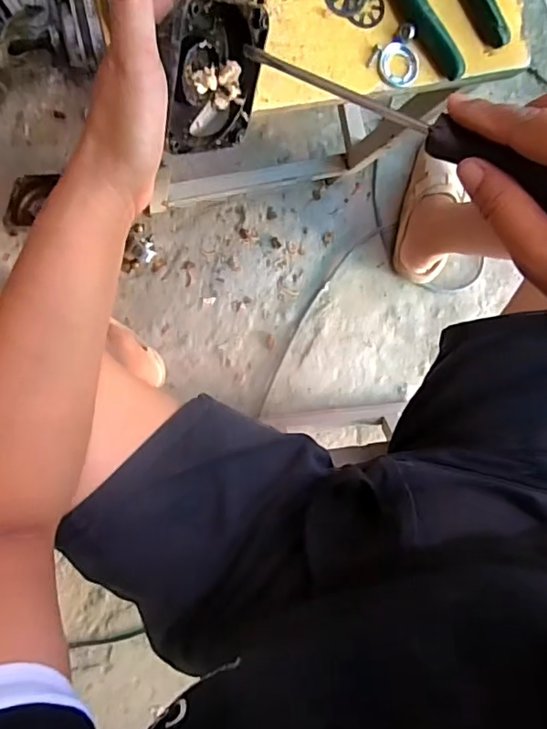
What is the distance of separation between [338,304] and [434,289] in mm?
163

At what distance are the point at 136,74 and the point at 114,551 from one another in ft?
0.996

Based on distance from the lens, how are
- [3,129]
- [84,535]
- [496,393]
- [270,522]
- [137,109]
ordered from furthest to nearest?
[3,129] > [496,393] > [270,522] > [84,535] > [137,109]

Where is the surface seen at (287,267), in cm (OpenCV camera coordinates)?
(2.1, -15.1, 84.4)

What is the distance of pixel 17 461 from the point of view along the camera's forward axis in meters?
0.289

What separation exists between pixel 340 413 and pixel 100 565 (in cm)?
52.7

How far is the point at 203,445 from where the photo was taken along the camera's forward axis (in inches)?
16.40

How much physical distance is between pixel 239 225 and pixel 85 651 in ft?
2.215

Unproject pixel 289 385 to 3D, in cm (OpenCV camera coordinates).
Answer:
(2.4, 3.3, 84.4)

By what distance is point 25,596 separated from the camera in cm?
27.8

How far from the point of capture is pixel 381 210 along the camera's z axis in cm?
87.4

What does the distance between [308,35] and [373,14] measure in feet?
0.182

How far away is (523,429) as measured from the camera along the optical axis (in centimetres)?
44.9

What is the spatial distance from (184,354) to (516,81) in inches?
27.97

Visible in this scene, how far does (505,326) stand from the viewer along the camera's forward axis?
473mm

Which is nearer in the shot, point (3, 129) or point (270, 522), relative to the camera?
point (270, 522)

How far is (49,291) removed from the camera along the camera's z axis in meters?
0.284

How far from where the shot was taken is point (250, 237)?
2.725 feet

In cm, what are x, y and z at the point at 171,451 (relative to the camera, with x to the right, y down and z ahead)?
(-7.4, 6.3, 39.6)

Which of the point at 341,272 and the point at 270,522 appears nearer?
the point at 270,522

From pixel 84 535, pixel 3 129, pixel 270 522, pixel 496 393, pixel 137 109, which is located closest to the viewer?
pixel 137 109

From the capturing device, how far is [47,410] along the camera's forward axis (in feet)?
0.968
